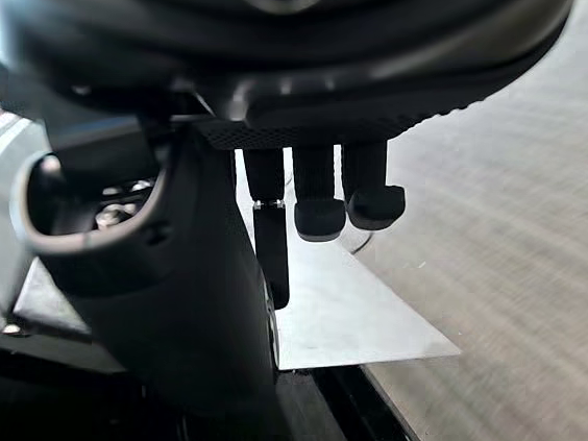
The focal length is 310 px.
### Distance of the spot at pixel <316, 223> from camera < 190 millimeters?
yes

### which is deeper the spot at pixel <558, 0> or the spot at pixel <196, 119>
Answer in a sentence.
Comparing the spot at pixel <196, 119> and the spot at pixel <558, 0>, the more distant object is the spot at pixel <196, 119>.

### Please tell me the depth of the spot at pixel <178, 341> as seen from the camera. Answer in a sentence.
From where the picture was taken, the spot at pixel <178, 341> is about 60 millimeters away.

